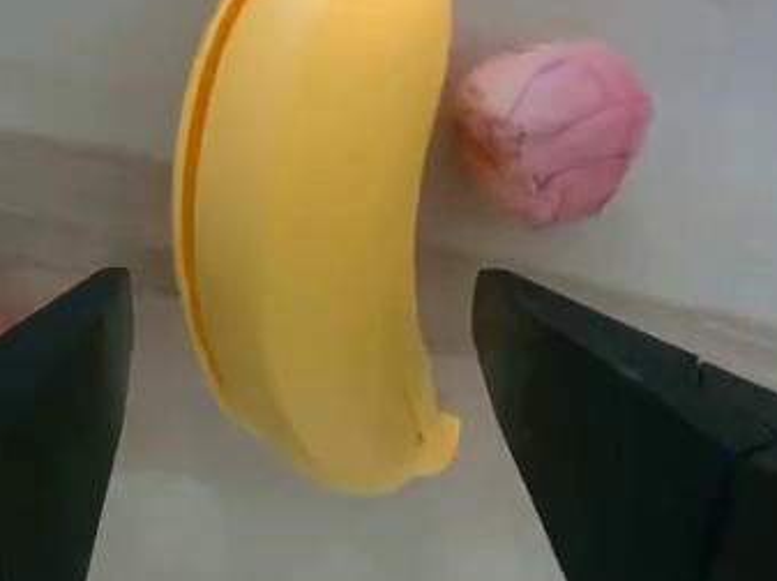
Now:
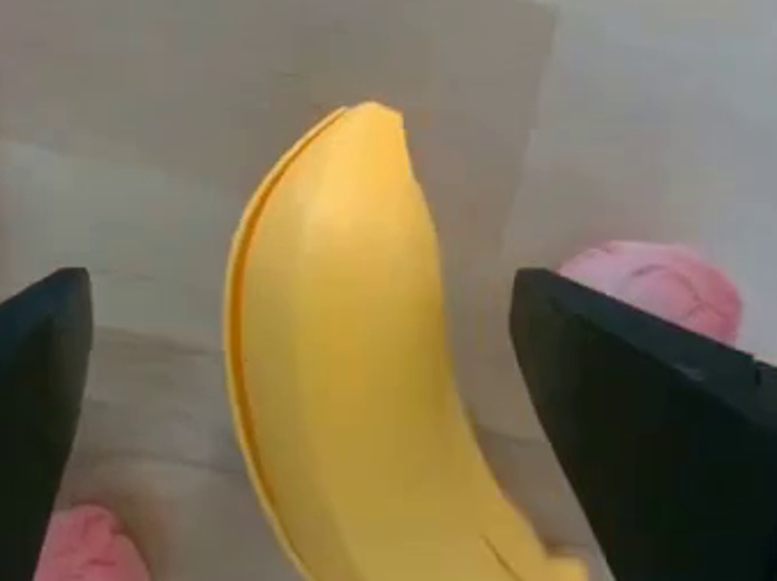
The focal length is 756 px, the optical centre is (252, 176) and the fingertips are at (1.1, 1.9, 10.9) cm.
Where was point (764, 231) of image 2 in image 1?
[679, 30]
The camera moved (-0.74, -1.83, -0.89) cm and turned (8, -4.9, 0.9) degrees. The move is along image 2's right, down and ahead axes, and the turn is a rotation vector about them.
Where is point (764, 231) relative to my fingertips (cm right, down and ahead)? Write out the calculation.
Same point in image 1: (679, 30)
Lens distortion: small
Corrected for the turn = (679, 30) rotated by (-8, 4.9, -0.9) degrees = (758, 125)
Disparity in y = 125 - 231 = -106 px
Pixels from centre = 125 - 176 = -51 px
Depth = (focal length * move down - pixels from centre * move ahead) / disparity = (756 * (-1.83) - (-51) * (-0.89)) / (-106) = (-1383.48 - 45.39) / (-106) = -1428.87 / (-106) = 13.5 cm
Right of the camera: about 9.3 cm
Down from the camera: about 1.0 cm
Offset = (right, down, depth) - fingertips = (9.3, 1.0, 13.5) - (1.1, 1.9, 10.9) = (8.2, -0.9, 2.6) cm
Between the fingers? no
